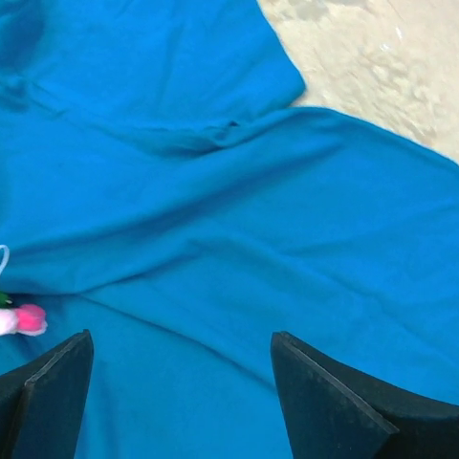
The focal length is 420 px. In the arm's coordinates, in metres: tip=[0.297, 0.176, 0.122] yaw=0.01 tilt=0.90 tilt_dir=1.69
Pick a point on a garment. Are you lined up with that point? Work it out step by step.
Garment: pixel (212, 217)
Spot straight below the gripper: (207, 321)
Error right in the image ≈ 0.004 m
Error up in the image ≈ 0.064 m
Image right, in the arm's axes = (cos(yaw), sin(yaw)) = (cos(0.01), sin(0.01)) = (1.000, 0.010)
Image up, in the arm's axes = (-sin(yaw), cos(yaw)) = (-0.010, 1.000)
Move = error right × image right + error up × image up = 0.004 × (1.000, 0.010) + 0.064 × (-0.010, 1.000) = (0.003, 0.064) m
Goal = tip + move = (0.297, 0.176) + (0.003, 0.064) = (0.300, 0.240) m
Length of the move = √(0.003² + 0.064²) = 0.064 m
Lined up (within 0.02 m)? 0.064 ≥ 0.02, so no
